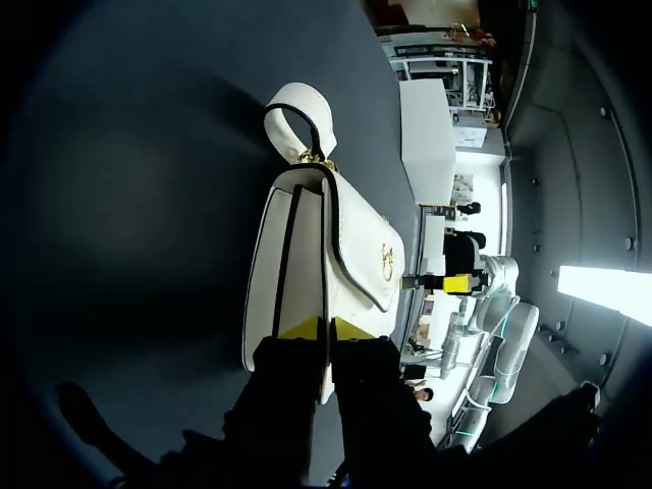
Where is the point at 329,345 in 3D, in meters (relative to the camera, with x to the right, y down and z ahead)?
(0.002, 0.050, 0.098)

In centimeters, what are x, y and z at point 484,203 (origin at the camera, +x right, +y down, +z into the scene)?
(418.1, -104.9, 449.1)

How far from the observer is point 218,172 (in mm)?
101

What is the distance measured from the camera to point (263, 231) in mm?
130

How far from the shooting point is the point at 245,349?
0.120 meters

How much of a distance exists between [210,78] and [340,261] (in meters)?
0.128

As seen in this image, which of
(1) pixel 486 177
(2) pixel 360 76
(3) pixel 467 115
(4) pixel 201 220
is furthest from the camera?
(1) pixel 486 177

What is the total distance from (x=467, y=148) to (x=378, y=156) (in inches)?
208.91

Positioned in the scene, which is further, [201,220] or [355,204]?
[355,204]

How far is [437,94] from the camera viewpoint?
482mm

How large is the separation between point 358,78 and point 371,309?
30.9 cm

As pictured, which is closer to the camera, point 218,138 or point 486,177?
point 218,138

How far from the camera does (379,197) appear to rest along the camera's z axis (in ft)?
1.161

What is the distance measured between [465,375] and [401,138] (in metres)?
5.345

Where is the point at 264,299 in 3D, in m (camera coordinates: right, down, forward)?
(-0.038, 0.034, 0.126)

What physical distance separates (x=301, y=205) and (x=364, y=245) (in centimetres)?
4.8

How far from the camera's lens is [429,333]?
4425 mm

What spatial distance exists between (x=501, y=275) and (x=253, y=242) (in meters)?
0.506

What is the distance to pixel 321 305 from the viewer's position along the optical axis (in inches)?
4.33

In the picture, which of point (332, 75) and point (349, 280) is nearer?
point (349, 280)

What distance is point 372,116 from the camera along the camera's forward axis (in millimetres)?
308

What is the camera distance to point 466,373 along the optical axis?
11.364ft

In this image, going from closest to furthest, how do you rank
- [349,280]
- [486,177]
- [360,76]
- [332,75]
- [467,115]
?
[349,280]
[332,75]
[360,76]
[467,115]
[486,177]
